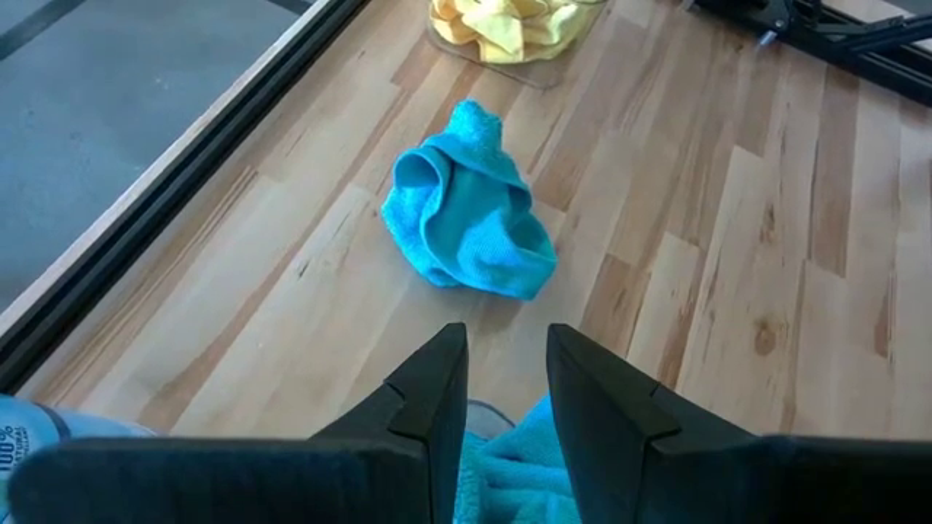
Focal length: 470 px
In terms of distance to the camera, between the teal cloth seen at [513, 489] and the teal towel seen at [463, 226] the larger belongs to the teal towel.
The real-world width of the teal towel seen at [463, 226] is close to 10.9 centimetres.
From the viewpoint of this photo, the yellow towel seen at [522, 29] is 43.4 centimetres away.
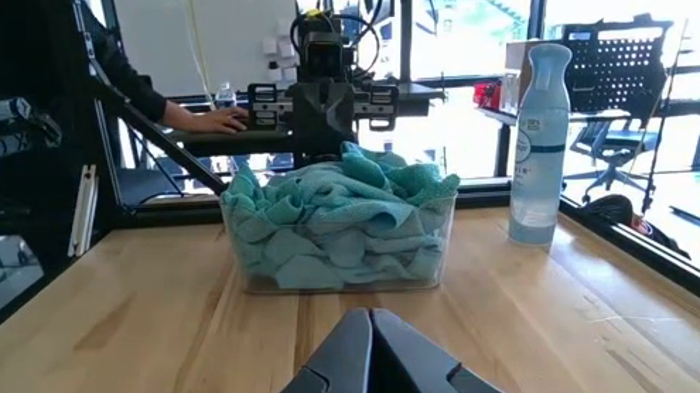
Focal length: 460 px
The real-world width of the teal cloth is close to 13.5 centimetres.
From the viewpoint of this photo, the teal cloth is 46.1 centimetres away.
